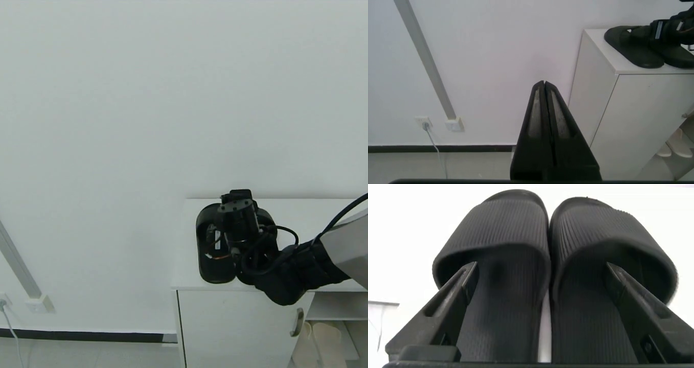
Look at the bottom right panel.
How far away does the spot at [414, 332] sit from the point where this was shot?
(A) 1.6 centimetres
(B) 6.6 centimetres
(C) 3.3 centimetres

B

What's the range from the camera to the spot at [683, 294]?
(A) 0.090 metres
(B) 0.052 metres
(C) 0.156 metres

C

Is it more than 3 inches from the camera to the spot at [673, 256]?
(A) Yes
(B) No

A

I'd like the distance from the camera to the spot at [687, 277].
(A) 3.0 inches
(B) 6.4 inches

B

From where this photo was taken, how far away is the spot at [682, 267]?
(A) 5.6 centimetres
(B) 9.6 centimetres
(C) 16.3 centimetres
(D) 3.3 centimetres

C

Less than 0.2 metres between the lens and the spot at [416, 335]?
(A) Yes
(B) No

A

